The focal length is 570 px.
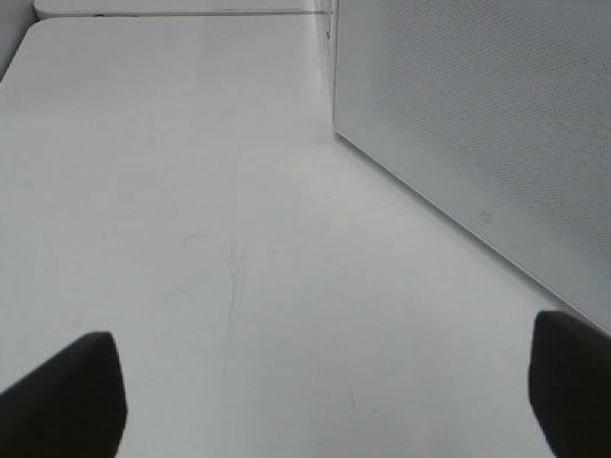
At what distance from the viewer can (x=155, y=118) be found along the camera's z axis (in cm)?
56.6

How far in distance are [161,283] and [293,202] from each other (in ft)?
0.421

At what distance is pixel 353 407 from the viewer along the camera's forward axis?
368mm

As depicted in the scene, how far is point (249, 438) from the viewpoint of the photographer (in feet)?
1.168

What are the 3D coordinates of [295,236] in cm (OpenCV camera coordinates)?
(-0.8, 0.6, 46.5)

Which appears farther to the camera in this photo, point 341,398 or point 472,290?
point 472,290

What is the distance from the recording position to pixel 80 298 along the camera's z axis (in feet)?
1.403

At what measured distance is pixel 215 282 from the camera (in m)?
0.434

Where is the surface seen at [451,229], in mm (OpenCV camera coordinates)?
(121, 0, 467)

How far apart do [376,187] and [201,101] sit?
0.210 metres

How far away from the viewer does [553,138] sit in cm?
35.0

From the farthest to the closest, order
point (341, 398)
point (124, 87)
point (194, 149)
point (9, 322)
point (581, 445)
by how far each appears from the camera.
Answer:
point (124, 87)
point (194, 149)
point (9, 322)
point (341, 398)
point (581, 445)

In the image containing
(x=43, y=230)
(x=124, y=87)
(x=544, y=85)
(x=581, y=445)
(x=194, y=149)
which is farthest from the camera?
(x=124, y=87)

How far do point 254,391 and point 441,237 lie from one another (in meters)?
0.194

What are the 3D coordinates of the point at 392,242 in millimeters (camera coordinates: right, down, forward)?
(71, 11, 459)

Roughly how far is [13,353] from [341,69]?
32.9cm

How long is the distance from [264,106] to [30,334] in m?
0.299

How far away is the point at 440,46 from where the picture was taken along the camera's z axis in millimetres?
386

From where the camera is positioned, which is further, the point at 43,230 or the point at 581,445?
the point at 43,230

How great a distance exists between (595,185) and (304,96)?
1.059 ft

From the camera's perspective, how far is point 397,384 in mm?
378

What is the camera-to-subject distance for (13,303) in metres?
0.425

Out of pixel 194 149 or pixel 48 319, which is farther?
pixel 194 149
